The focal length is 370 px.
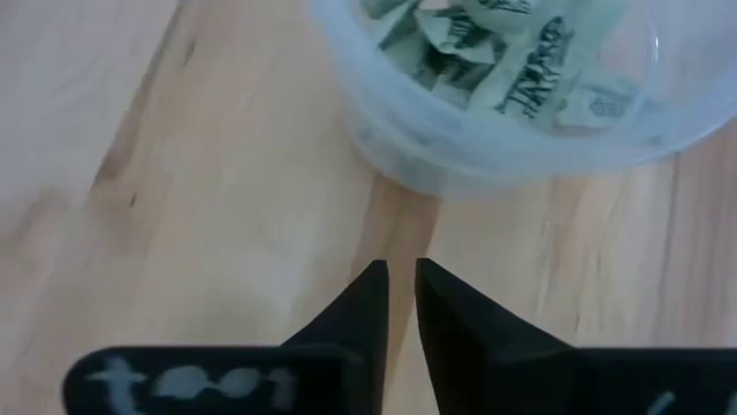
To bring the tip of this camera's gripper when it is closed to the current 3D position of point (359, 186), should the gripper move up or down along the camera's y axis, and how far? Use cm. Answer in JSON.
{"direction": "up", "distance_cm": 2.9}

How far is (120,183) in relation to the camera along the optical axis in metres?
0.139

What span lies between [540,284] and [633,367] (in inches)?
4.70

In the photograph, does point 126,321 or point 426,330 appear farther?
point 126,321

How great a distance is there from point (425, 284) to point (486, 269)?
6.6cm

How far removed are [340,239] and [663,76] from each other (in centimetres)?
16.7

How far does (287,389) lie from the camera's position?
35mm

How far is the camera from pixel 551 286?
147 mm

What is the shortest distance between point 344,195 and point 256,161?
37 millimetres

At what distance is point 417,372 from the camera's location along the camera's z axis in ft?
0.447

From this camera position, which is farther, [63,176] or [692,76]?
[692,76]

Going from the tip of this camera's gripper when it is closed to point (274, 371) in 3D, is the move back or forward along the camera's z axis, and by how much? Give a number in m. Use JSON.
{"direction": "back", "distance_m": 0.075}

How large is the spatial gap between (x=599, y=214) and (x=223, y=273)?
15.2 cm

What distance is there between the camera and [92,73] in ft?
0.479

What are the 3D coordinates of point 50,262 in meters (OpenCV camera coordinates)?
(-0.115, 0.018, 0.132)

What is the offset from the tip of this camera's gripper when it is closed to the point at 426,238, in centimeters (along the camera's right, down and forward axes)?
(1.2, -0.9, 3.6)

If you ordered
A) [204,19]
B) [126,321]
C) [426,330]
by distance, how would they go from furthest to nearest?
1. [204,19]
2. [126,321]
3. [426,330]

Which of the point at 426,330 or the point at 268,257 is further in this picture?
the point at 268,257

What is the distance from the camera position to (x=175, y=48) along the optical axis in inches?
5.96

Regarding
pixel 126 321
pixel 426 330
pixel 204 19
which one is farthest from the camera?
pixel 204 19

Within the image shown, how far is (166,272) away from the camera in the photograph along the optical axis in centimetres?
13.5

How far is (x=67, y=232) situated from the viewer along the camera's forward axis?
134mm

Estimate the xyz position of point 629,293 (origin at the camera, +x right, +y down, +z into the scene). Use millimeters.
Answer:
(104, 33, 149)

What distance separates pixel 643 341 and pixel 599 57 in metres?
0.125

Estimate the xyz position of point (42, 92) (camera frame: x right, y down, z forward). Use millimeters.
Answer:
(-127, -46, 143)

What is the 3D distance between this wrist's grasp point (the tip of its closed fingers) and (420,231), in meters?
0.040

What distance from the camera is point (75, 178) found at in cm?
13.8
